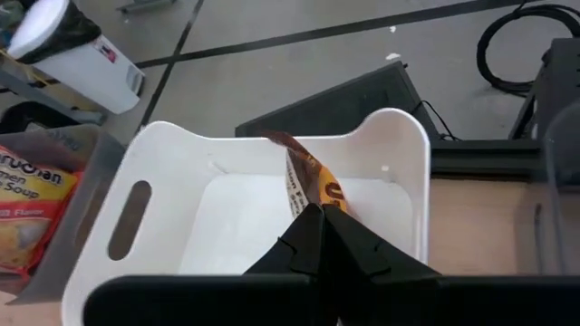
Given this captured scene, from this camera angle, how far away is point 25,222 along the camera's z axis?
0.299 m

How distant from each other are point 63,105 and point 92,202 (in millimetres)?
2463

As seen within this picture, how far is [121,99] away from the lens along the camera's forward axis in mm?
1882

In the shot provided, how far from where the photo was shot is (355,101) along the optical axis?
685 millimetres

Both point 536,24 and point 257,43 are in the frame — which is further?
point 257,43

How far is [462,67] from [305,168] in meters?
1.301

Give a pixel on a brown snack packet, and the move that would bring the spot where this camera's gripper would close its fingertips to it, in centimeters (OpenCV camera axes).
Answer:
[312,184], offset (-0.3, -1.2, -0.2)

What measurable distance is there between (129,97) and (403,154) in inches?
83.82

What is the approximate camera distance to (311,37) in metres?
1.564

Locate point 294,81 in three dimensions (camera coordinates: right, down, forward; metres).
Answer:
(0.018, -0.416, 1.467)

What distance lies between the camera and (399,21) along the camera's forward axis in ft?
4.537

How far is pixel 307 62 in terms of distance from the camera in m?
1.491

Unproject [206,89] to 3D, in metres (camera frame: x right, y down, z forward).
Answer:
(-0.500, -0.445, 1.718)

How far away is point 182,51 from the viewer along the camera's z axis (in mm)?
2008

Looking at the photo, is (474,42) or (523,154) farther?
(474,42)

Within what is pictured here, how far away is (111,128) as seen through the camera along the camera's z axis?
1.935 meters

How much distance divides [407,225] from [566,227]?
81 mm

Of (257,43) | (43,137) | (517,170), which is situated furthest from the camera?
(257,43)
